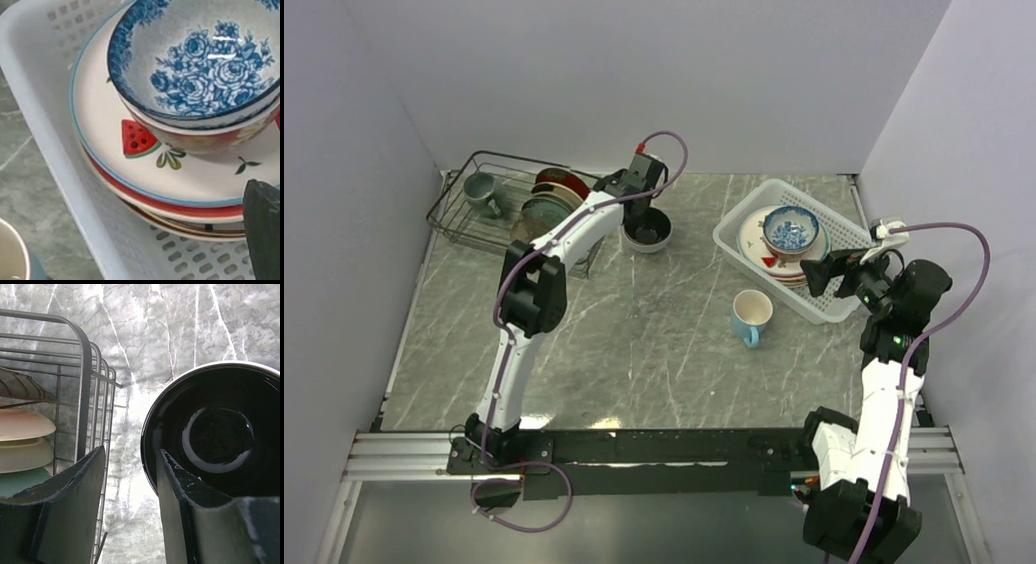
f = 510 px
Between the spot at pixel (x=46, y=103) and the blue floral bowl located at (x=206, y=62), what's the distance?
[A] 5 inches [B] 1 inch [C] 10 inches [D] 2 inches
[A] 5 inches

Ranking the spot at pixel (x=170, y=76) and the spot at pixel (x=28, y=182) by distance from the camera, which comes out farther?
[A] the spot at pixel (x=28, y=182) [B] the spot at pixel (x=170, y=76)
[A] the spot at pixel (x=28, y=182)

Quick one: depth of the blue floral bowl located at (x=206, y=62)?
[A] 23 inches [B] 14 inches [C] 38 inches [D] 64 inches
[B] 14 inches

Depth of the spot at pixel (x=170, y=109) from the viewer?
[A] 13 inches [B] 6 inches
[A] 13 inches

